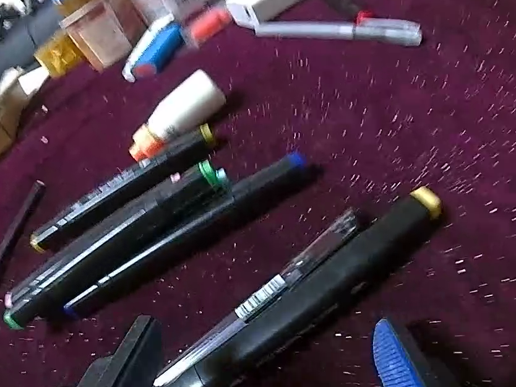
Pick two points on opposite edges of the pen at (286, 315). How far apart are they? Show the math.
Real size ≈ 1.5 cm
Opposite edges: (276, 301), (301, 334)
Apparent size = √((301 - 276)² + (334 - 301)²) = 41 px
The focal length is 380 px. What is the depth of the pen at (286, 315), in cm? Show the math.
Distance from the camera = focal length × real size / apparent size = 380 × 1.5 / 41 = 13.9 cm
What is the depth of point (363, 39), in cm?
23.7
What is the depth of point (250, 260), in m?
0.170
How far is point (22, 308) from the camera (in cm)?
17.6
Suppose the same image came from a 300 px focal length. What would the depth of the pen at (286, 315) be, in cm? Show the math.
Distance from the camera = focal length × real size / apparent size = 300 × 1.5 / 41 = 11.0 cm
